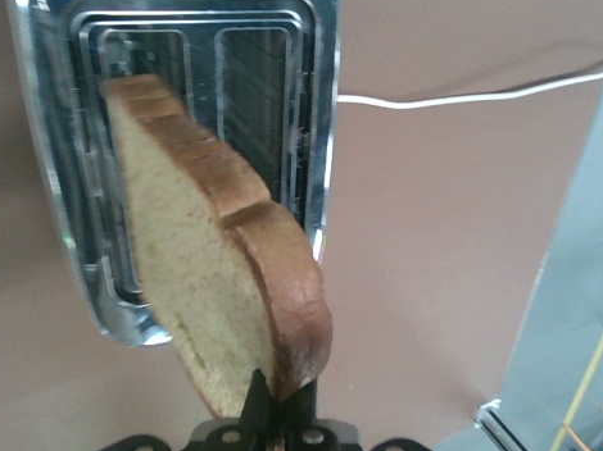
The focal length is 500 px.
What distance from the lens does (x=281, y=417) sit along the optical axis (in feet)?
0.469

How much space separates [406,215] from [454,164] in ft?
0.288

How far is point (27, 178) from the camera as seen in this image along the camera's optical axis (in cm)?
40.9

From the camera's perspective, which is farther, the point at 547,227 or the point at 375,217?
the point at 547,227

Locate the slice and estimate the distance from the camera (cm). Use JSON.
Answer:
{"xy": [203, 283], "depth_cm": 17.3}

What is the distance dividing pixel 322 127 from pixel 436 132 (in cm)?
32.2

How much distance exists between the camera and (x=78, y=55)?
0.217 m

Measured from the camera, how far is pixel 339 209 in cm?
56.8

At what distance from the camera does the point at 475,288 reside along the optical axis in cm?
76.6

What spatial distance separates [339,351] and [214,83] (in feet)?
1.711

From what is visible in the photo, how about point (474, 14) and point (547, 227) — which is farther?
point (547, 227)

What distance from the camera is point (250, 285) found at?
141mm

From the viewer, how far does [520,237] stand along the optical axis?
29.45 inches

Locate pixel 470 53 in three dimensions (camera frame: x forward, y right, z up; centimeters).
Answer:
(53.5, 18.5, 19.0)

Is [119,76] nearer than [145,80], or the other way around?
[145,80]

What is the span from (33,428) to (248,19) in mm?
505

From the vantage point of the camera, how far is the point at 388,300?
27.09 inches

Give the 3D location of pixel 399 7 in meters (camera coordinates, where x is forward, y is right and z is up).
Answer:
(0.473, 0.095, 0.212)
